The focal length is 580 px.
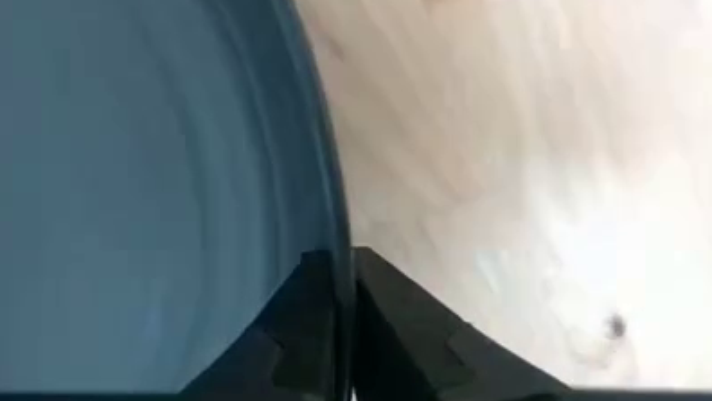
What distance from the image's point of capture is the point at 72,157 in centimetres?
12.5

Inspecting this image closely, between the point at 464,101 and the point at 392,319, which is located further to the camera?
the point at 464,101

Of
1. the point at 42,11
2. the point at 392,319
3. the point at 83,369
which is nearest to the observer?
the point at 392,319

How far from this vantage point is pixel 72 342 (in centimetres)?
13.9

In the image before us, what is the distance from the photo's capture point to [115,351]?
5.41 inches

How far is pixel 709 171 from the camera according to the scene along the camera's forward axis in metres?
0.14

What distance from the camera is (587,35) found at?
0.430 feet

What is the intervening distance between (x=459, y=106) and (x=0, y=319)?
0.13m

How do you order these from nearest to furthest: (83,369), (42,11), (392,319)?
(392,319), (42,11), (83,369)

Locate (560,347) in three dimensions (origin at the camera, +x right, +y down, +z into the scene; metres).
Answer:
(0.051, 0.038, 0.159)

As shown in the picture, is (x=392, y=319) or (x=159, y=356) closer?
(x=392, y=319)

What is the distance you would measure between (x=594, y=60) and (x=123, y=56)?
102mm

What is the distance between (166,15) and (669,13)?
0.345 ft

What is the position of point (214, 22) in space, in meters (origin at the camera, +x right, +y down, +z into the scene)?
(-0.029, -0.036, 0.114)

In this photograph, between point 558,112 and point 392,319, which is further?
point 558,112

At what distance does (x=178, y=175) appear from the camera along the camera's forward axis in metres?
0.12

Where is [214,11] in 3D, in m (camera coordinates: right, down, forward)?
(-0.029, -0.038, 0.113)

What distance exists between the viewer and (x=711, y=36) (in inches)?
5.13

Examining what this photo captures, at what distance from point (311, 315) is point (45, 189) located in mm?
87

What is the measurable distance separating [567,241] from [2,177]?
13.7 cm

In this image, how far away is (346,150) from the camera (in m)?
0.14

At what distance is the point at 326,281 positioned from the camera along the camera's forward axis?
0.296ft

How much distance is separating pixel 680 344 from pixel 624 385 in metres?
0.02
